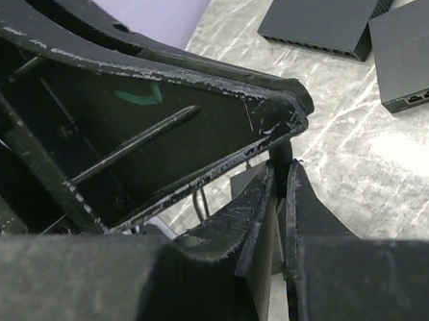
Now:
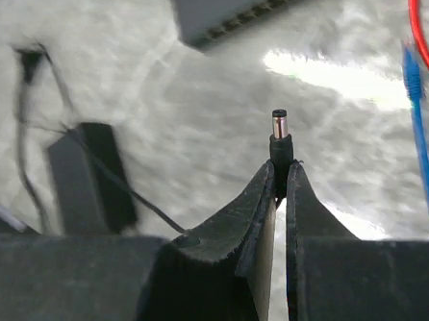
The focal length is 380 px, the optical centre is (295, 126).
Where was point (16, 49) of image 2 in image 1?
hidden
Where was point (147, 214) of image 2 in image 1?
hidden
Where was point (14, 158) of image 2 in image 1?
hidden
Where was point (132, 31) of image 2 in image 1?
[321, 88]
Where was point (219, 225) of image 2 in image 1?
on the gripper
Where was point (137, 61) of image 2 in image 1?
[322, 114]
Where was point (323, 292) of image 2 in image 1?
on the gripper
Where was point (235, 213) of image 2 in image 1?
on the gripper
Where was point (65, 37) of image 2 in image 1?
hidden
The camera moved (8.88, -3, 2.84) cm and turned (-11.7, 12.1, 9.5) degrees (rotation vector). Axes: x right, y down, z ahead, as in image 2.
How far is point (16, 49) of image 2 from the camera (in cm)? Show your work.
Match in image 1: hidden, so can't triangulate
Depth by eye ≈ 46.0 cm
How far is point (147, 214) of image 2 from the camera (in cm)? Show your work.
Match in image 1: hidden, so can't triangulate
Depth by eye ≈ 34.4 cm
